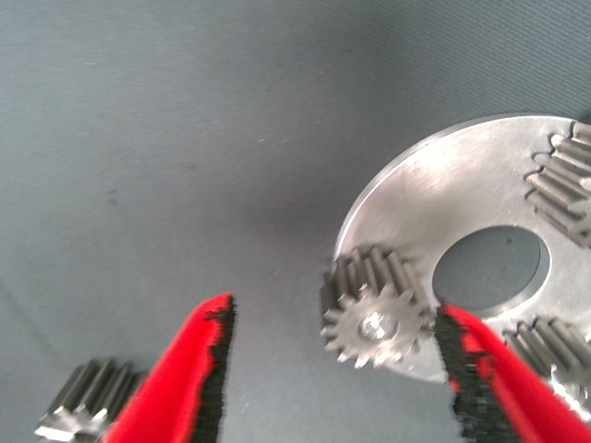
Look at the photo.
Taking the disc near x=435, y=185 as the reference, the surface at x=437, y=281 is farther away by 3 cm.
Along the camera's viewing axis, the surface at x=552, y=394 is 6 cm out.
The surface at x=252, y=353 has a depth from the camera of 19 cm.
